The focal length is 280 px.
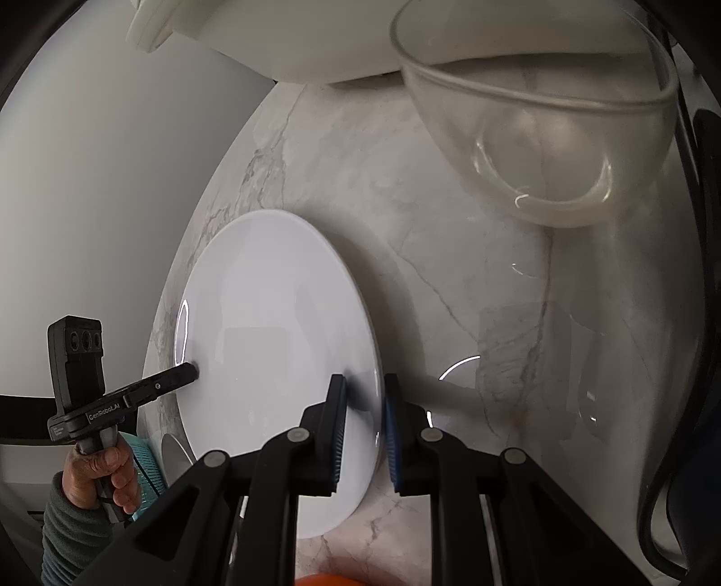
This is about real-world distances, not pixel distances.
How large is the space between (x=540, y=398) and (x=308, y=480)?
8.4 cm

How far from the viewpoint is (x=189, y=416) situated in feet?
0.68

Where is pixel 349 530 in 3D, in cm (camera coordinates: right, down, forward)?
(-0.7, 12.4, 11.7)

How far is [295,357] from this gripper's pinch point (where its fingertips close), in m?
0.04

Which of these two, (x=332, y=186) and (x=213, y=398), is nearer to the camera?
(x=332, y=186)

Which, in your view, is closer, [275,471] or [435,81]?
[275,471]

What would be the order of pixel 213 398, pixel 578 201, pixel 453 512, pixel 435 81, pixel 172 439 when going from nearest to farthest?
1. pixel 453 512
2. pixel 578 201
3. pixel 435 81
4. pixel 213 398
5. pixel 172 439

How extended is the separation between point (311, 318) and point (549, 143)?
0.14 m

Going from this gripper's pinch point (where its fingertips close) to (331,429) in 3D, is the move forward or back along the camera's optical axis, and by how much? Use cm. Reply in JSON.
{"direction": "back", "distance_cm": 4.8}

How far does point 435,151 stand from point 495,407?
112 mm

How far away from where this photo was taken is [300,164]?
0.15 m

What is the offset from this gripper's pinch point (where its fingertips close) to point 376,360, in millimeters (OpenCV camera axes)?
(5, -15, -19)

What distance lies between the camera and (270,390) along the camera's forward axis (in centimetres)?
15.9

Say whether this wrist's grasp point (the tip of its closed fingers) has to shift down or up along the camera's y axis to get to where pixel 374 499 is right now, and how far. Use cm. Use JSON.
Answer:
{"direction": "down", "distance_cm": 5.8}

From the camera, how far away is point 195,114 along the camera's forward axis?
1.463 feet

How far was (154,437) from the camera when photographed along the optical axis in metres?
0.30

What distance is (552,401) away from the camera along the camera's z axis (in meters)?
0.08

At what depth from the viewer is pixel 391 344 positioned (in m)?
0.12

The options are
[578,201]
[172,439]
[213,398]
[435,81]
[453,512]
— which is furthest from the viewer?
[172,439]

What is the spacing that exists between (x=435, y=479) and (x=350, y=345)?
7.0cm

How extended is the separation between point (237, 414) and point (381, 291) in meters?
0.14

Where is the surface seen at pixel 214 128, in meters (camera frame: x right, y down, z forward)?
(-0.363, -0.444, 0.506)

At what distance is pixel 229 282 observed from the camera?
0.601ft

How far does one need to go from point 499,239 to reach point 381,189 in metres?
0.06

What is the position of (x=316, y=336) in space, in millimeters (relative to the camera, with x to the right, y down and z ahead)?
(-22, 14, 136)

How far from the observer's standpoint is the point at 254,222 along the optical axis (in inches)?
6.24

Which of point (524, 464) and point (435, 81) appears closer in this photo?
point (524, 464)
